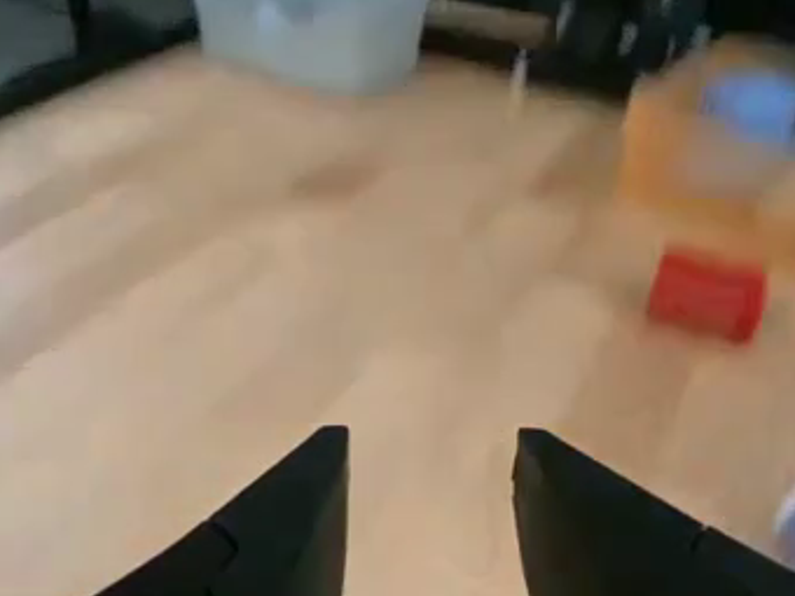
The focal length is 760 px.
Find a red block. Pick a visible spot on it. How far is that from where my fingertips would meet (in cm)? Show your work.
Where the fingertips would meet: at (428, 460), depth ≈ 11.0 cm
Red block: at (707, 298), depth ≈ 39.2 cm
Ahead = object depth − fingertip depth = 39.2 − 11.0 = 28.2 cm
Right of the fingertips ≈ 17.1 cm
Down from the fingertips ≈ -3.5 cm
Distance = √(ahead² + right² + down²) = √(28.2² + 17.1² + (-3.5)²) = 33.2 cm
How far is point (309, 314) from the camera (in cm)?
41.1
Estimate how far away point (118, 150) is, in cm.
55.2
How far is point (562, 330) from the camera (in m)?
0.41
